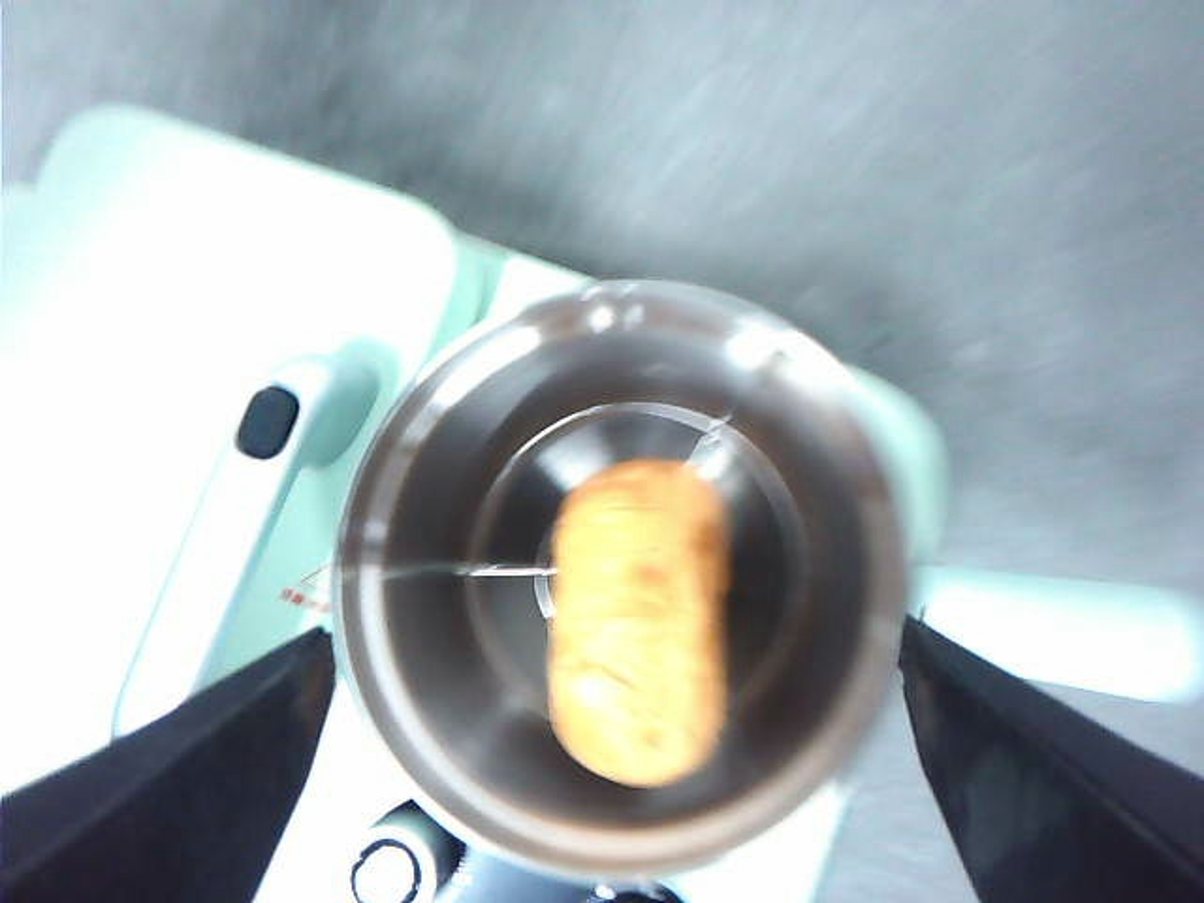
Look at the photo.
<question>How wide does the orange-brown potato at pixel x=638, y=617 measure, in millimetres?</question>
<answer>45</answer>
<question>how wide is the steamer at pixel x=621, y=567, more than 300 millimetres? (Y/N)</question>
<answer>N</answer>
<question>Longest visible extent of the orange-brown potato at pixel x=638, y=617, in millimetres?</question>
<answer>85</answer>
<question>Say the depth of the orange-brown potato at pixel x=638, y=617. (Unit: millimetres)</question>
<answer>215</answer>
<question>how far is the steamer at pixel x=621, y=567 from the orange-brown potato at pixel x=638, y=617 in real life
(Unit: millimetres)</question>
<answer>14</answer>
<question>How far from the camera would you say the steamer at pixel x=621, y=567 is, in millimetres?</question>
<answer>219</answer>
